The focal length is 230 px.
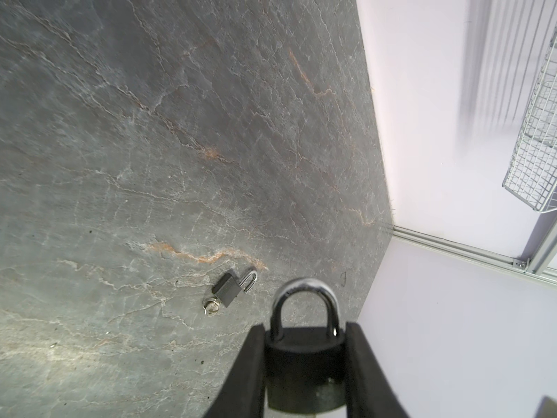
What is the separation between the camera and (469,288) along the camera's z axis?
0.677 m

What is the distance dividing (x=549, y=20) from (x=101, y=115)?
0.561 meters

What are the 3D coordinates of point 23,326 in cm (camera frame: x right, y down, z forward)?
(-18.0, 7.8, 18.7)

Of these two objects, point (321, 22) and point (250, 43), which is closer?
point (250, 43)

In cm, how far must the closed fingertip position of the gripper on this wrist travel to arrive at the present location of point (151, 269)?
19.6

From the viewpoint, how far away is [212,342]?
12.47 inches

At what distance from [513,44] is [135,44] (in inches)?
20.40

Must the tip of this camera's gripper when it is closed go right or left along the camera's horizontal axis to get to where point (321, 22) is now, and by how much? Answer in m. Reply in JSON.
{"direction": "right", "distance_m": 0.055}

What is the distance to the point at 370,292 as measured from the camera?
2.525 feet

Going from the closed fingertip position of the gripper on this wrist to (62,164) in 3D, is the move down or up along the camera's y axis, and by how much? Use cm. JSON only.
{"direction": "up", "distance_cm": 7.9}

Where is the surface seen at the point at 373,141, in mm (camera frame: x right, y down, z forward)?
(232, -151, 544)

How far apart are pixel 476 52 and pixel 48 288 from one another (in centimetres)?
61.8

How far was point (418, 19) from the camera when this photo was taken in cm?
37.7

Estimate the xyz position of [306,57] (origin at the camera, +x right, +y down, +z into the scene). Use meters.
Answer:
(0.042, -0.201, 0.328)

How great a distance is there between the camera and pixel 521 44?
0.329 meters

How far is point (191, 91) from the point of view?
0.231 meters

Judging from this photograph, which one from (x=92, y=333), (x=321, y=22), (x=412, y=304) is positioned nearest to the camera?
(x=92, y=333)

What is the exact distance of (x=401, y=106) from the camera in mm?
510

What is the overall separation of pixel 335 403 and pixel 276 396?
0.067ft

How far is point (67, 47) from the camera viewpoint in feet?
0.559

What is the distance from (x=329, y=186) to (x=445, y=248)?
0.591 metres

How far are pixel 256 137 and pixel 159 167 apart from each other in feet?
0.385

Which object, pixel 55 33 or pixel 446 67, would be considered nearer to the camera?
pixel 55 33

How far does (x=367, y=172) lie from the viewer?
1.809 ft

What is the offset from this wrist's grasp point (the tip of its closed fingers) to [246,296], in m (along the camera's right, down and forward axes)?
(-0.052, 0.068, 0.248)

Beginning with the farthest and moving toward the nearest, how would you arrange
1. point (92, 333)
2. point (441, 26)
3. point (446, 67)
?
point (446, 67) > point (441, 26) > point (92, 333)

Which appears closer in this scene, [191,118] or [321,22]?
[191,118]
